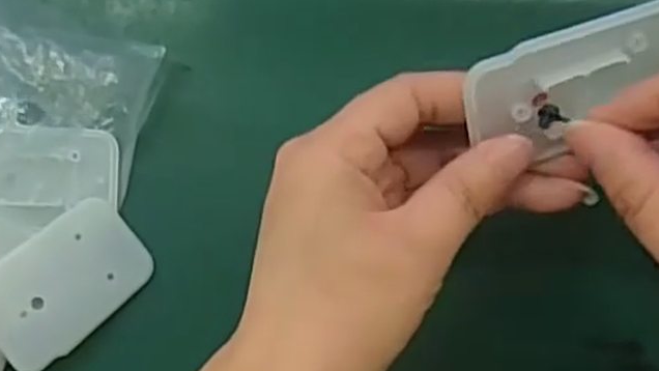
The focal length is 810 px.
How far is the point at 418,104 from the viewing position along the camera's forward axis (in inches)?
10.00

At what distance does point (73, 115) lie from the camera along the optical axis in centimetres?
32.6

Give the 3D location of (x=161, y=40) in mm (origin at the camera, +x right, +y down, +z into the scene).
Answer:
(-69, -60, 329)

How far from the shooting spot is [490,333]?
1.080 feet

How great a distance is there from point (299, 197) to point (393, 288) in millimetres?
37

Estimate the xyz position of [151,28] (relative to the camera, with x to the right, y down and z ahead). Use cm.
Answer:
(-7.3, -6.5, 32.9)

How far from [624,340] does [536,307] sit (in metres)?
0.033

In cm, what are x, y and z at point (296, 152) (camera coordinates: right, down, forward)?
(-1.0, -1.0, 24.3)

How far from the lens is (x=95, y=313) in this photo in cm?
31.7

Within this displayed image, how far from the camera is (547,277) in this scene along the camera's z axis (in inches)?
12.75

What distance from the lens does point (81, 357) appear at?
0.323 m

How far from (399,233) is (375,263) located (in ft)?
0.044

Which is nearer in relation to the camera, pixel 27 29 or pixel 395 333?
pixel 395 333

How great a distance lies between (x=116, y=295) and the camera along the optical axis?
321 mm

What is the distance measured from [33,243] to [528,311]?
19.4 centimetres

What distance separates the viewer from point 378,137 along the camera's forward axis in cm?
24.5

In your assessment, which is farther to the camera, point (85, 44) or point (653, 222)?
point (85, 44)

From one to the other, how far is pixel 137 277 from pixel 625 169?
0.604ft

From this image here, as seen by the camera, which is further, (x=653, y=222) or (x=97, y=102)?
(x=97, y=102)

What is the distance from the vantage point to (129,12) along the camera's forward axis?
32.8 cm

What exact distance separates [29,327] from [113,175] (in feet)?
0.228
